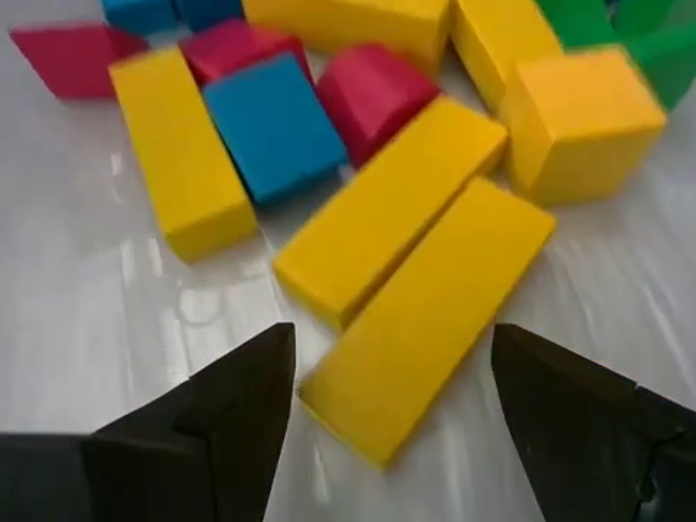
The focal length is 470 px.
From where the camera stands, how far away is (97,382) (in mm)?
124

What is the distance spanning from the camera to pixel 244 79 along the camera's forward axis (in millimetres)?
140

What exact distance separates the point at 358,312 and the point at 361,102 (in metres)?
0.06

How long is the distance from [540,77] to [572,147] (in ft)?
0.07

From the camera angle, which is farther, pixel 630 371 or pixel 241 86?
pixel 241 86

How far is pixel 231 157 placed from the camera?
134 millimetres

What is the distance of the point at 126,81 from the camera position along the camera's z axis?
0.487 feet

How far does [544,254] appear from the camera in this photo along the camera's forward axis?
13.6 centimetres

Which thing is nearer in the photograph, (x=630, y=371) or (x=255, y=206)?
(x=630, y=371)

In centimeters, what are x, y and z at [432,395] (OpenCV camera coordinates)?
(1.9, 3.0, 10.5)

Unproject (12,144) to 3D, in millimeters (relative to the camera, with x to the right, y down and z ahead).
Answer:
(-122, -43, 167)

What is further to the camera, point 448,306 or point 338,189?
point 338,189

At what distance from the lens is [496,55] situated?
0.461ft

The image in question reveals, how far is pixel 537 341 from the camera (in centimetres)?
9.3

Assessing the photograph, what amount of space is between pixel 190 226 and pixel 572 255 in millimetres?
107

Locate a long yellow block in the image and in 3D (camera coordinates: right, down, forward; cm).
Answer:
(428, 334), at (1.9, 1.7, 11.1)

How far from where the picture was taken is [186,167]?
5.22 inches

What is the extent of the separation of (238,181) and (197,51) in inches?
2.26
